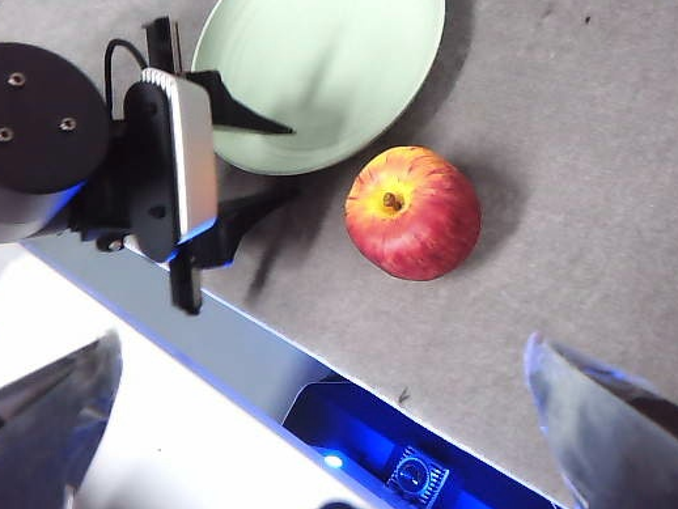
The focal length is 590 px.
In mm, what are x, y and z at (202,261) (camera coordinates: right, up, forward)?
(-79, -4, 338)

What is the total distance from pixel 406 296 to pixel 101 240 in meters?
0.177

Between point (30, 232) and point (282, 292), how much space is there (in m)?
0.168

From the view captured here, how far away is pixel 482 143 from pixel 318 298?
14.1cm

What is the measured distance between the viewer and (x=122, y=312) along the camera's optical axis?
0.457 meters

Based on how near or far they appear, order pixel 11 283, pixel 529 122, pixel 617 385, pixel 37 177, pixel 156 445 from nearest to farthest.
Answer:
1. pixel 617 385
2. pixel 37 177
3. pixel 529 122
4. pixel 156 445
5. pixel 11 283

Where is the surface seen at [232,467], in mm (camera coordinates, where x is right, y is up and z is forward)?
(-66, -133, 372)

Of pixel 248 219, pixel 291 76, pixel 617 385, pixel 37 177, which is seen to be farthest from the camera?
pixel 291 76

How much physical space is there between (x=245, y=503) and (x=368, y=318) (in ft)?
0.438

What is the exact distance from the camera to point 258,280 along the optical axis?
0.405 metres

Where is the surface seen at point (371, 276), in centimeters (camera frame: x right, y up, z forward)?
(2.0, -1.4, 37.0)

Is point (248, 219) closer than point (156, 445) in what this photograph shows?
Yes

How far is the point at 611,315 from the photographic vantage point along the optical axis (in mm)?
305

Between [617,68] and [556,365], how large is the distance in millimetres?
276

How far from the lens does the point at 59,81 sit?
23.2 centimetres

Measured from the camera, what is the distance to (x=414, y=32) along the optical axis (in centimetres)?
39.3

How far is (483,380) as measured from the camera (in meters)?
0.324

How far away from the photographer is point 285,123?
0.430 m

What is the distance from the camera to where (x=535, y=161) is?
34.3 cm

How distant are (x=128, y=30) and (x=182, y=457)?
0.381m

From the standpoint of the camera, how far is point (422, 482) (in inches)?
34.78

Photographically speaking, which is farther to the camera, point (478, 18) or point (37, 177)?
point (478, 18)

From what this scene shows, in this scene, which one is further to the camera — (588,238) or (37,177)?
(588,238)
